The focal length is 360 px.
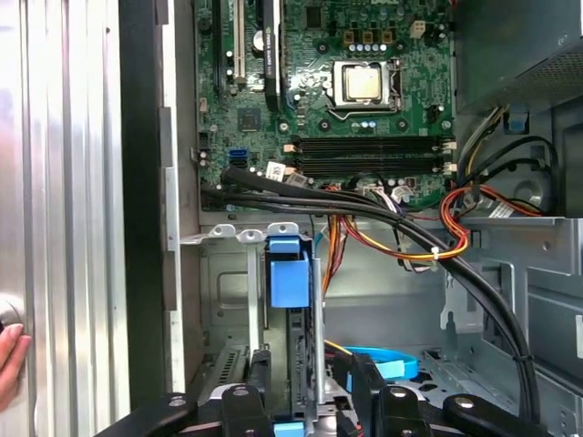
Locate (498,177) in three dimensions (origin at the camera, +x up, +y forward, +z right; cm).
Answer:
(4.6, 35.8, 20.7)

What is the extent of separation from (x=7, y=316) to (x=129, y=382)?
25.5 cm

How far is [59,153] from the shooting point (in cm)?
35.0

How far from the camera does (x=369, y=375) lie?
126mm

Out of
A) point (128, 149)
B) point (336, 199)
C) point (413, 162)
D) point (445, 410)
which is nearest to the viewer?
point (445, 410)

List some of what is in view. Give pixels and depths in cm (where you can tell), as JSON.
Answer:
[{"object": "disk", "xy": [301, 336], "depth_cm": 20.7}, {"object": "blue cable", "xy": [383, 360]}]

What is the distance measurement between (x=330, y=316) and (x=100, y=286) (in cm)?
22.9

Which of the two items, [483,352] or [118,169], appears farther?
[118,169]

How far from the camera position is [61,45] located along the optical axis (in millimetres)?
352

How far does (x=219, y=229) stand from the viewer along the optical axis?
20.4 centimetres

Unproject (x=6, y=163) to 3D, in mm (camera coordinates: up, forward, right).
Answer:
(59, 349, -280)

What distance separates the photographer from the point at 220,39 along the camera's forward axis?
0.336 metres

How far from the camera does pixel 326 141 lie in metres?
0.335

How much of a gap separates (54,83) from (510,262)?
17.27 inches

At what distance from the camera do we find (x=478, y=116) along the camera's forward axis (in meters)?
0.356

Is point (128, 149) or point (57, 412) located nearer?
point (128, 149)

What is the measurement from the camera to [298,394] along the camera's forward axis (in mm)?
209

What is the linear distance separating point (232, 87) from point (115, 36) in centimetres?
13.6
